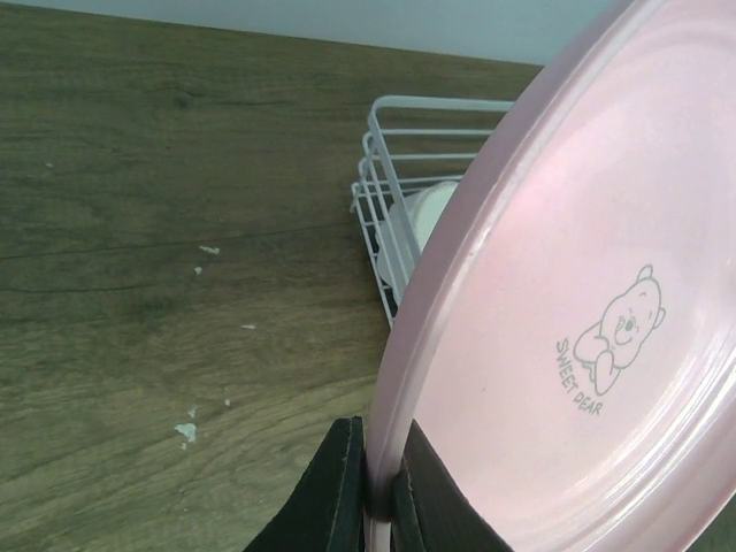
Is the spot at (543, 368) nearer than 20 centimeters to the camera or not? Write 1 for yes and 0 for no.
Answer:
1
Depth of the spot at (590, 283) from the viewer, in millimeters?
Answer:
121 millimeters
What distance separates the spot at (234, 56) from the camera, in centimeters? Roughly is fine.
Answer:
44 centimeters
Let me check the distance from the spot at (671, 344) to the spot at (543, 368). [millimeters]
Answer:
65 millimeters
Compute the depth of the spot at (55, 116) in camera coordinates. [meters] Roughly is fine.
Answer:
0.36 meters
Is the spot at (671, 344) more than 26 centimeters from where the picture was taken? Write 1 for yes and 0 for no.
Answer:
0
